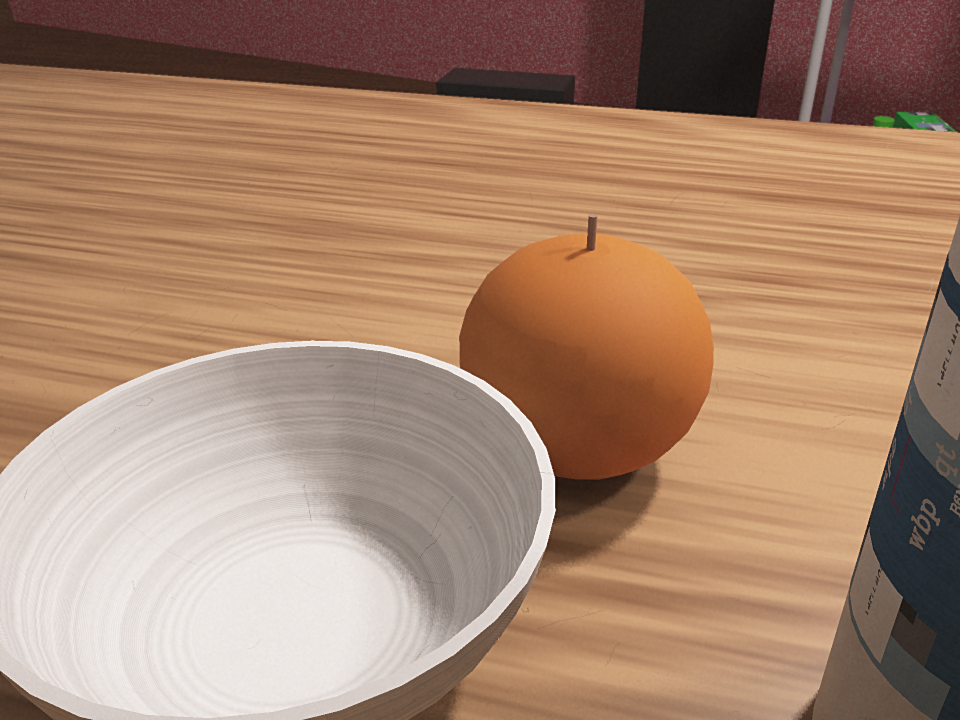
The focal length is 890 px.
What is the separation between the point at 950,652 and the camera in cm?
14.9

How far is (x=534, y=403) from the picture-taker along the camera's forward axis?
9.43 inches

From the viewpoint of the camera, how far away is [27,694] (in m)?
0.16

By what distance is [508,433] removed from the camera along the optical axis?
0.742ft

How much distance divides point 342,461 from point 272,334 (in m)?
0.11

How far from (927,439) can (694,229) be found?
307 millimetres

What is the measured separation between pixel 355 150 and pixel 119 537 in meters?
0.36

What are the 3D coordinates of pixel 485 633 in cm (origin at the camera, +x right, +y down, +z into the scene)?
(0.1, 5.2, 16.8)

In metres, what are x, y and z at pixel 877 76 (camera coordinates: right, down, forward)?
(1.185, -0.845, 2.644)

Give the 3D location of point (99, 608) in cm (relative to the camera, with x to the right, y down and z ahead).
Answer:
(-9.2, 6.0, 21.4)

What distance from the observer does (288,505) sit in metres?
0.25

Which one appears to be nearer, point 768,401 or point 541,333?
point 541,333

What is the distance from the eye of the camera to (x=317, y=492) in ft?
0.84

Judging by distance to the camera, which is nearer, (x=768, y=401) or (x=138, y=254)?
(x=768, y=401)

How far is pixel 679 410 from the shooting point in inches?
9.65

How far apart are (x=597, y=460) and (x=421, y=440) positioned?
0.05m

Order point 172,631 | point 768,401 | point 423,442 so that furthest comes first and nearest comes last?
point 768,401
point 423,442
point 172,631

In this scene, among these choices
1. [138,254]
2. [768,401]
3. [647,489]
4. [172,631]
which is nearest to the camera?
[172,631]

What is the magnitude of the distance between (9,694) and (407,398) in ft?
0.40

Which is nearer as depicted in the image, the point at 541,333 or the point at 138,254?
the point at 541,333

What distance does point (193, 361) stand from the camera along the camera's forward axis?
0.25m

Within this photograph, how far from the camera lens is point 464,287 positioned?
0.39 metres

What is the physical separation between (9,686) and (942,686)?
0.20 meters
